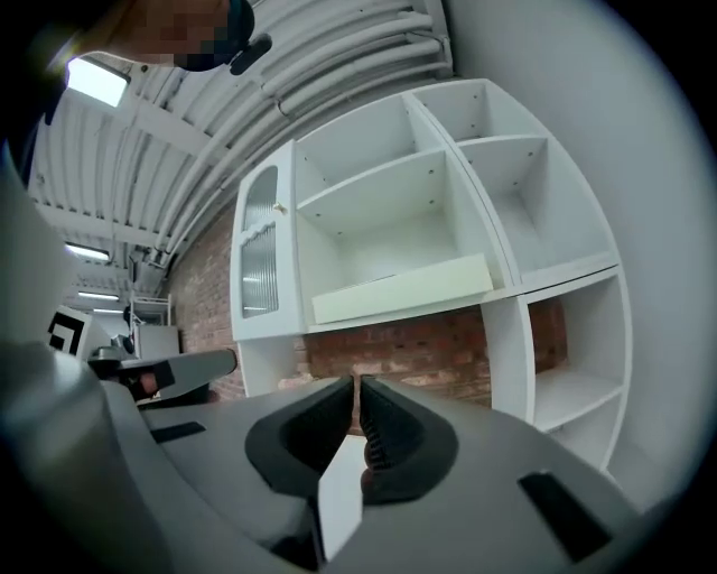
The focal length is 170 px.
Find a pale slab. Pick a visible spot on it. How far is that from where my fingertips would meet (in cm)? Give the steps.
Where the fingertips would meet: pixel (349, 365), depth ~ 10.7 cm
Pale slab: pixel (402, 290), depth ~ 27.2 cm
Forward = object depth - fingertip depth = 27.2 - 10.7 = 16.5 cm
Right of the fingertips ~ 7.8 cm
Down from the fingertips ~ -4.5 cm
Straight-line distance = sqrt(forward**2 + right**2 + down**2) = sqrt(16.5**2 + 7.8**2 + (-4.5)**2) = 18.8 cm
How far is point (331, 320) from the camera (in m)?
0.326
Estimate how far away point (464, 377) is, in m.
0.461
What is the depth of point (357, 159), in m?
0.591
